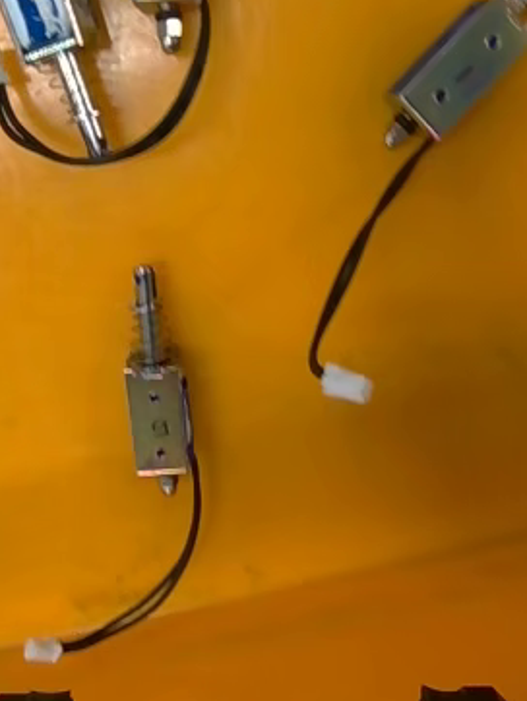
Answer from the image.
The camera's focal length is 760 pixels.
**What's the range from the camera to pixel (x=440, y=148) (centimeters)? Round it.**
18cm.

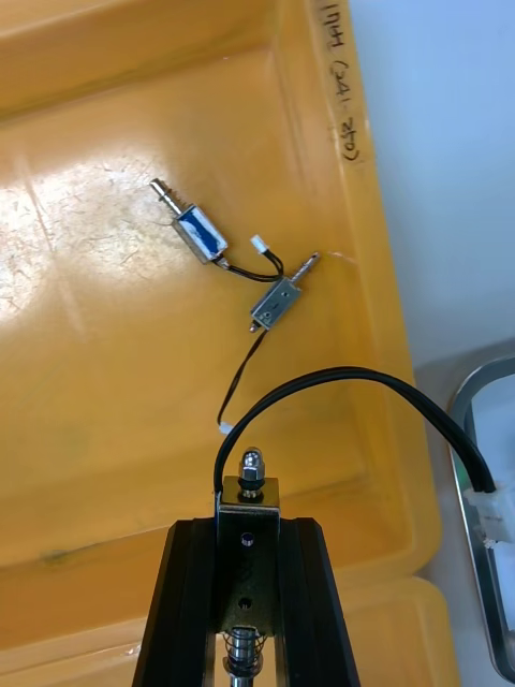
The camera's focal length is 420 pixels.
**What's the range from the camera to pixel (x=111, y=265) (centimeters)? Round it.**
25cm.

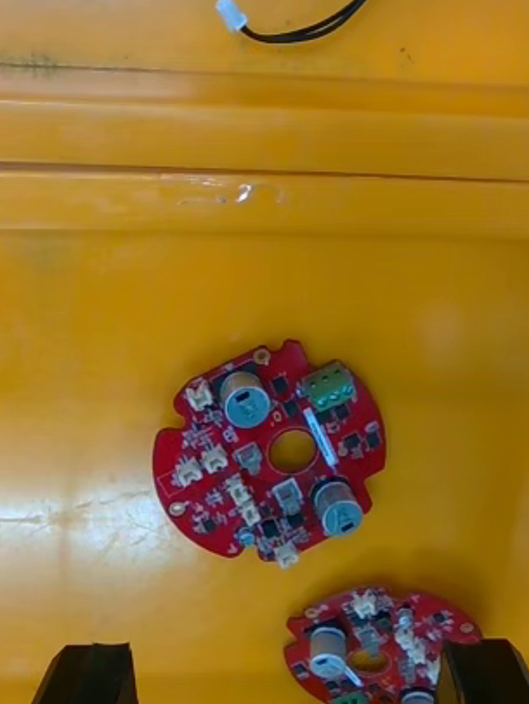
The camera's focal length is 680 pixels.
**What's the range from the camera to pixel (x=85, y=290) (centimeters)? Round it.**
25cm.

